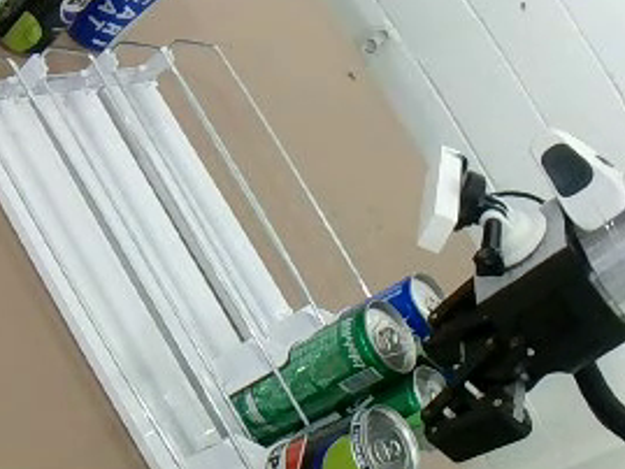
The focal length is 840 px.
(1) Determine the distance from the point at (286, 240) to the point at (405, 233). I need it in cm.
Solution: 23.6cm
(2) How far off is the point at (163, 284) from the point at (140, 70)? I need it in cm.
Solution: 20.3cm
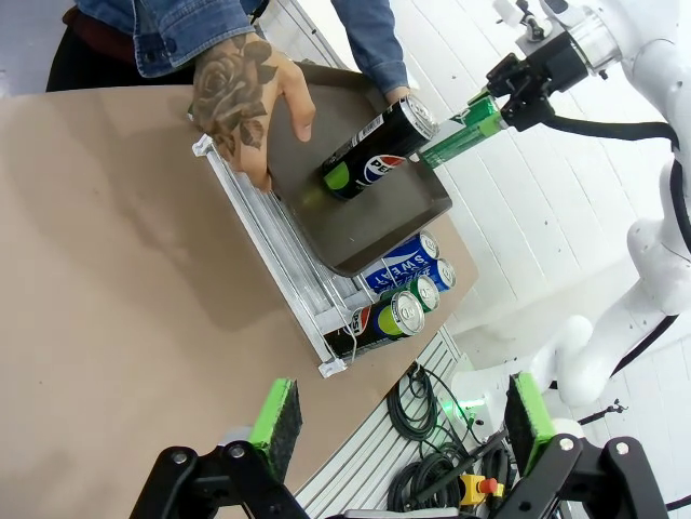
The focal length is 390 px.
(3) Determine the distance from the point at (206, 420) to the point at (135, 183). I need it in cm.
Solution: 29.2cm
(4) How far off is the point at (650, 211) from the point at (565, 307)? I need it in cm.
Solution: 67.9cm
